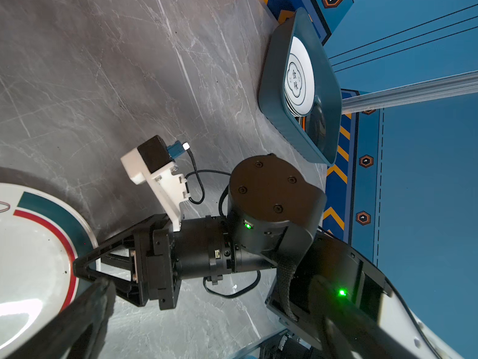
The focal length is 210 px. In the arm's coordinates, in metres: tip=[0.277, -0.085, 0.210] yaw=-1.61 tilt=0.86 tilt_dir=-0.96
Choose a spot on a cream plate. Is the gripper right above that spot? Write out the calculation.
Cream plate: pixel (7, 238)
Going straight down, the gripper lands at: (91, 220)
Error right in the picture ≈ -0.070 m
Error up in the picture ≈ -0.004 m
Picture right, in the arm's axes = (cos(yaw), sin(yaw)) = (cos(-1.61), sin(-1.61)) = (-0.039, -0.999)
Picture up, in the arm's axes = (-sin(yaw), cos(yaw)) = (0.999, -0.039)
Move = error right · picture right + error up · picture up = -0.070 · (-0.039, -0.999) + (-0.004) · (0.999, -0.039) = (-0.001, 0.070) m
Goal = tip + move = (0.277, -0.085) + (-0.001, 0.070) = (0.276, -0.015) m
Distance to move = √((-0.001)² + 0.070²) = 0.070 m
Lined up (within 0.02 m)? 0.070 ≥ 0.02, so no
